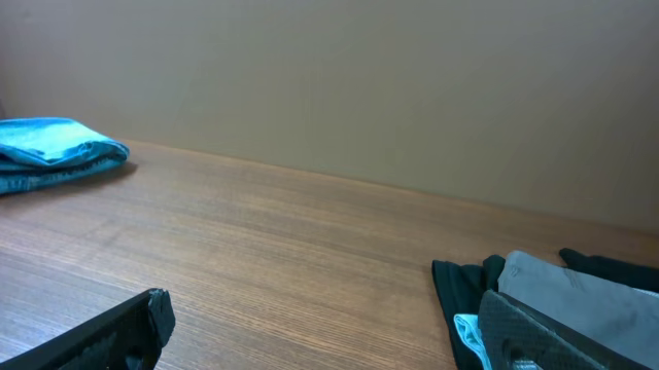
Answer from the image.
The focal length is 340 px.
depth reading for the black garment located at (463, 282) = 0.373 m
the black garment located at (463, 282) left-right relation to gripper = right
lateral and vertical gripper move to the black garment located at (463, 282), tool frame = 0.153 m to the right and 0.184 m down
